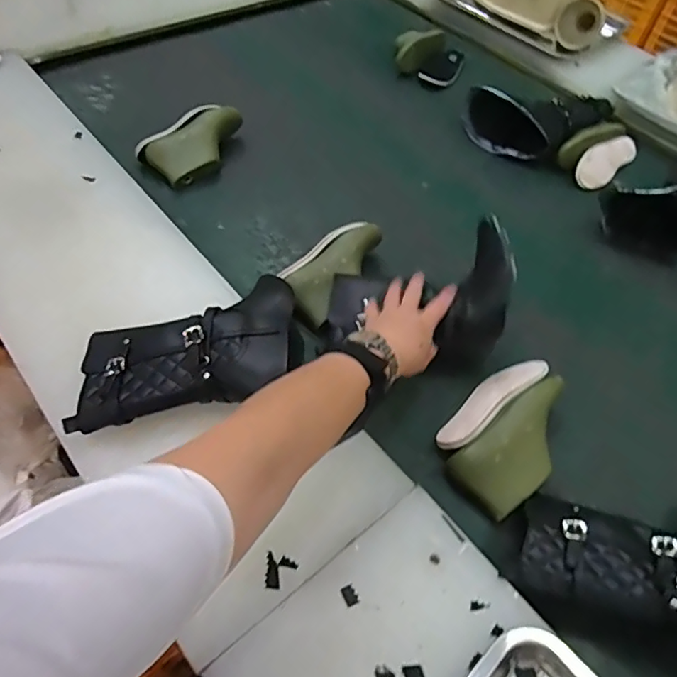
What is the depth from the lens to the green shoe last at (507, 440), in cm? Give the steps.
Edges: (562, 379), (458, 484)
Actual size across the view: about 16.4 cm
Apparent size = sqrt((562 - 458)^2 + (484 - 379)^2) = 148 px
Focal length: about 530 px
Distance from the camera = focal length * actual size / apparent size = 530 * 16.4 / 148 = 58.7 cm
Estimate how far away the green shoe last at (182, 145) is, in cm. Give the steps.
Edges: (154, 169), (241, 115)
Actual size across the view: about 16.5 cm
Apparent size = sqrt((241 - 154)^2 + (169 - 115)^2) = 102 px
Distance from the camera = focal length * actual size / apparent size = 530 * 16.5 / 102 = 85.7 cm
